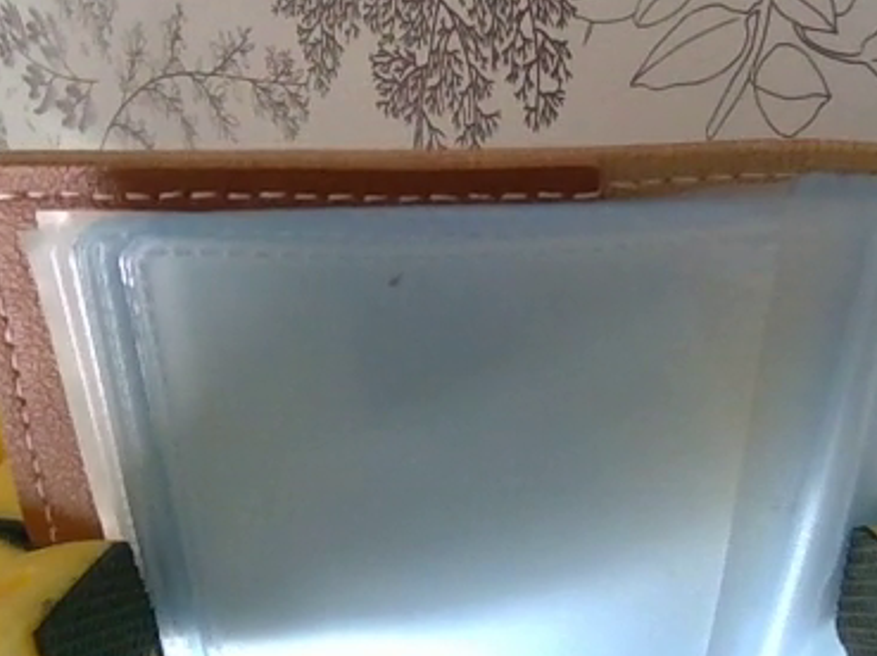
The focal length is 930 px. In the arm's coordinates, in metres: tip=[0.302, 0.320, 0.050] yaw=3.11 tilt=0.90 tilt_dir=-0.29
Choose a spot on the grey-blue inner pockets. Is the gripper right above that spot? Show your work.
Grey-blue inner pockets: at (431, 459)
Going straight down, the gripper lands at: (496, 574)
Gap right in the image ≈ -0.001 m
Gap up in the image ≈ 0.014 m
Image right, in the arm's axes = (cos(yaw), sin(yaw)) = (cos(3.11), sin(3.11)) = (-1.000, 0.032)
Image up, in the arm's axes = (-sin(yaw), cos(yaw)) = (-0.032, -1.000)
Move = gap right * image right + gap up * image up = -0.001 * (-1.000, 0.032) + 0.014 * (-0.032, -1.000) = (0.001, -0.014) m
New position = tip + move = (0.302, 0.320) + (0.001, -0.014) = (0.303, 0.306) m
Distance to move = sqrt(0.001^2 + (-0.014)^2) = 0.014 m
Lined up (within 0.02 m)? 0.014 < 0.02, so yes
